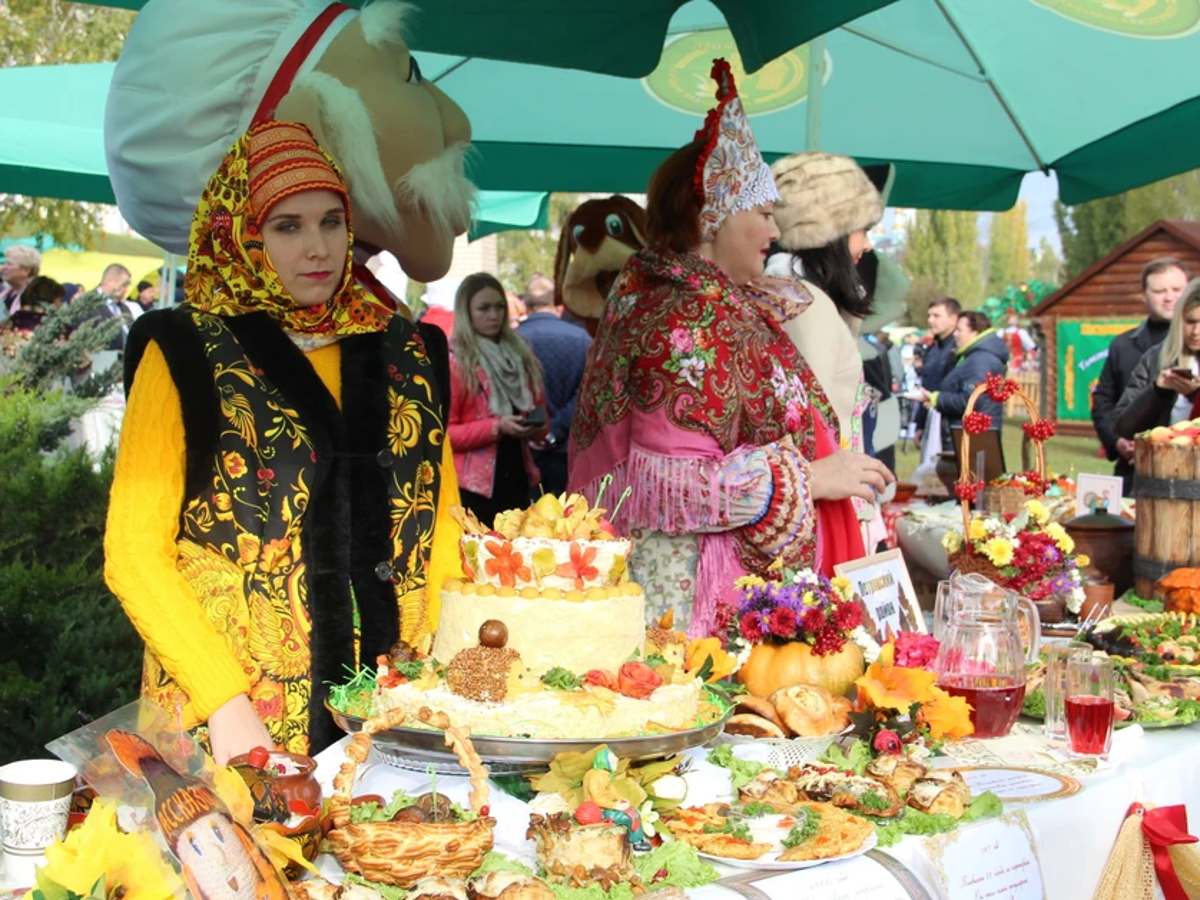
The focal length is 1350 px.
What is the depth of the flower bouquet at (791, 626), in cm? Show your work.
Endpoints: (717, 621), (863, 621)
Actual size ≈ 27.5 cm
Size in the image = 863 - 717 = 146 px
Depth = focal length * actual size / size in the image = 1350 * 27.5 / 146 = 254.3 cm
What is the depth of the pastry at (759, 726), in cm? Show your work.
Endpoints: (725, 724), (786, 733)
Actual size ≈ 10.5 cm
Size in the image = sqrt((786 - 725)^2 + (733 - 724)^2) = 62 px
Depth = focal length * actual size / size in the image = 1350 * 10.5 / 62 = 228.6 cm
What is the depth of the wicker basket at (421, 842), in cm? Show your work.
Endpoints: (401, 709), (401, 887)
Actual size ≈ 22.0 cm
Size in the image = 887 - 709 = 178 px
Depth = focal length * actual size / size in the image = 1350 * 22.0 / 178 = 166.9 cm
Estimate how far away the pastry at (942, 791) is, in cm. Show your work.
Endpoints: (907, 795), (970, 795)
Actual size ≈ 9.6 cm
Size in the image = 970 - 907 = 63 px
Depth = focal length * actual size / size in the image = 1350 * 9.6 / 63 = 205.7 cm
